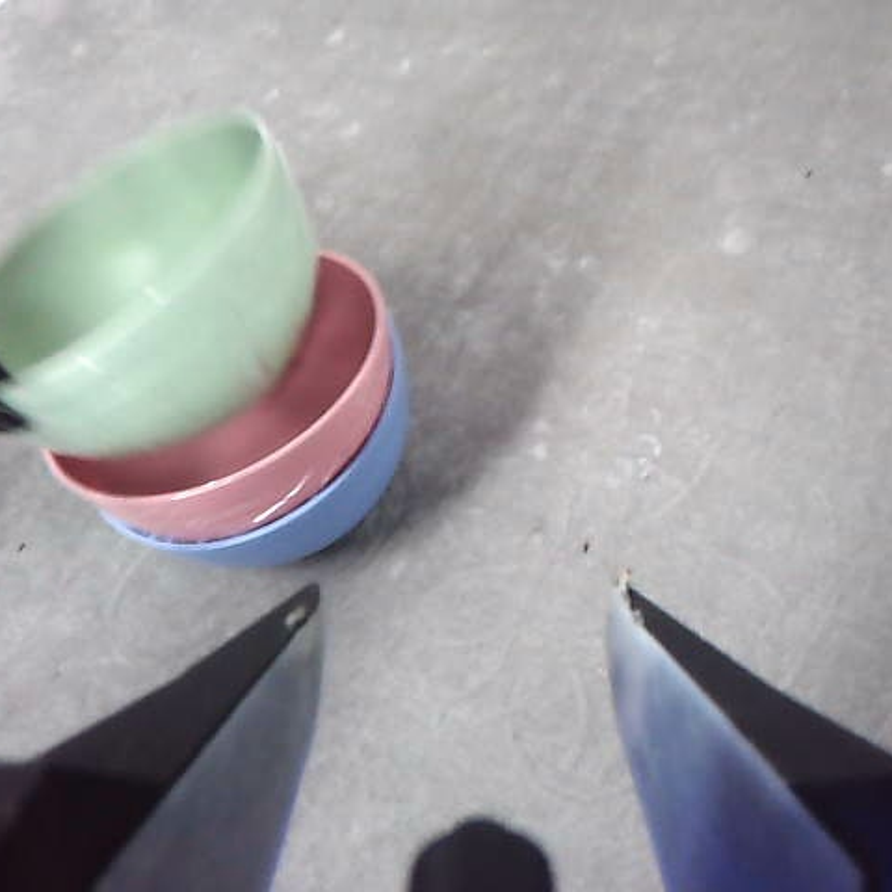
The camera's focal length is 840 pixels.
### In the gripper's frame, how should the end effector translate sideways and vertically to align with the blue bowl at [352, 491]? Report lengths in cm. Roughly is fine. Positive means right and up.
(-5, -6)

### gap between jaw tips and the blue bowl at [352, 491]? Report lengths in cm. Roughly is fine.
20

